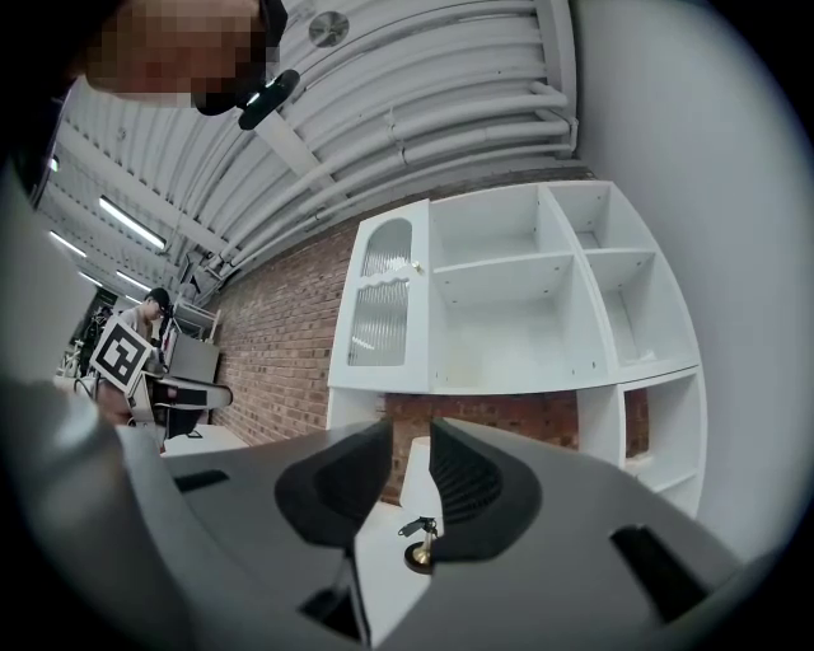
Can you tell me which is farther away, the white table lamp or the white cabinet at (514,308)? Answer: The white cabinet
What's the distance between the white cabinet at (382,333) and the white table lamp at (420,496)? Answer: 16.6 inches
